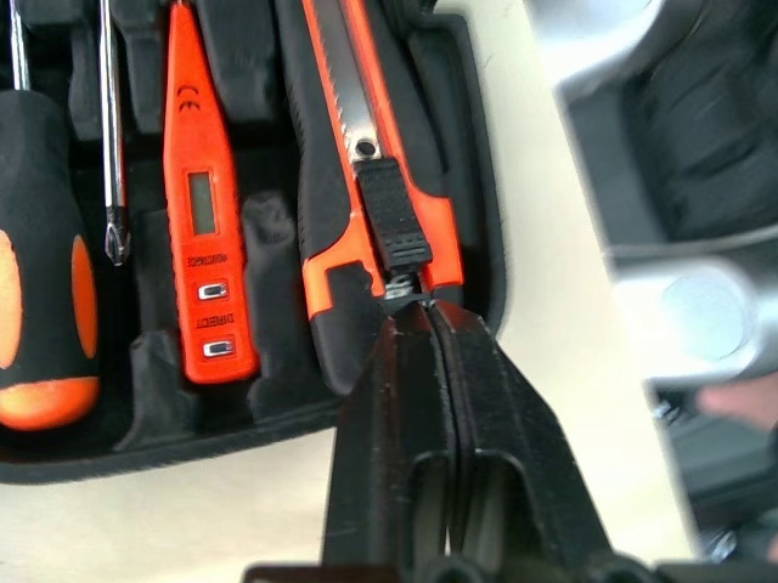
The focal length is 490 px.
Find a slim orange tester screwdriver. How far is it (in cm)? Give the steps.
Pixel: (203, 250)
Endpoints: (167, 196), (236, 187)
Apparent size = √((236 − 167)² + (196 − 187)²) = 70 px
Physical size ≈ 1.7 cm
Depth = focal length × physical size ÷ apparent size = 490 × 1.7 ÷ 70 = 11.9 cm
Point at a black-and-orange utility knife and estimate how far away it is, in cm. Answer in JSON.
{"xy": [379, 182], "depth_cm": 12.0}
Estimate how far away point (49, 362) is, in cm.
10.8
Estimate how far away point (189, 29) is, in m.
0.132
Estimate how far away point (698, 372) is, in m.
0.310
